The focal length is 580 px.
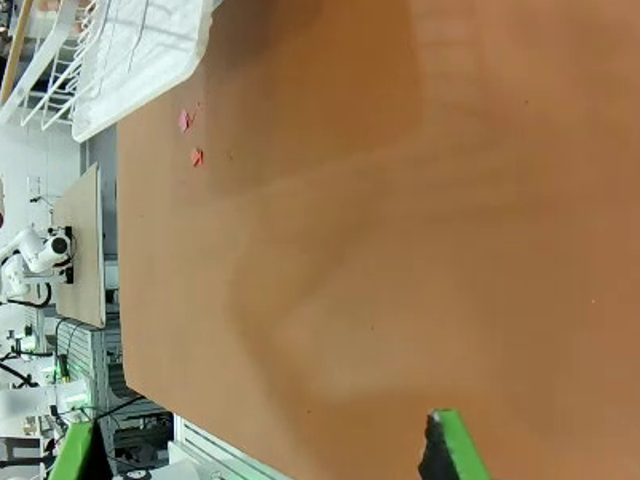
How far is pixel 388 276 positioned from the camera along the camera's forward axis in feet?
1.607

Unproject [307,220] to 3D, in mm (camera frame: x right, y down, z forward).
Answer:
(-13, -20, 609)

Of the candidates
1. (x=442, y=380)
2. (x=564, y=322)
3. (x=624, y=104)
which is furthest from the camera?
(x=442, y=380)

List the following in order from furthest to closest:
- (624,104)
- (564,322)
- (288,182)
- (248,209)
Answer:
(248,209), (288,182), (564,322), (624,104)

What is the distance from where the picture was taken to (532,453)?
0.351 m

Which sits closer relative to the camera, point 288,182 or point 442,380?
point 442,380

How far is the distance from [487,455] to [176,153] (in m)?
0.774

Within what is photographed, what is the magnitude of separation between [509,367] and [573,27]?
229 millimetres

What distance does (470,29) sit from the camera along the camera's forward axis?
16.13 inches

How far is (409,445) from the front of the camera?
17.94 inches

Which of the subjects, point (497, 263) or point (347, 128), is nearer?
point (497, 263)

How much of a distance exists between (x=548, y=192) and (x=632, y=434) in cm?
15.9

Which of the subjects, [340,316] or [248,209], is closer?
[340,316]

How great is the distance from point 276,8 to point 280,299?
0.355 meters

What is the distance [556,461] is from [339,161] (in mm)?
339

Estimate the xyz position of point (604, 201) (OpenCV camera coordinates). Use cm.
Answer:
(16.9, -2.5, 31.7)

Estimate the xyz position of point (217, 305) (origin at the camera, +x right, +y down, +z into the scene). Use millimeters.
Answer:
(-146, 93, 814)

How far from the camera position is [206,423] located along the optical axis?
0.845 m

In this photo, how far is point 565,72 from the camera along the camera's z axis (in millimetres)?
338

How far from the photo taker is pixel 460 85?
419 mm

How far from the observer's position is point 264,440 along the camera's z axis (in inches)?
26.93

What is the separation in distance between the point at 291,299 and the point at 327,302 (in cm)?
7.1

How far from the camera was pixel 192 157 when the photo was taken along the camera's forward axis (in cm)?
92.6
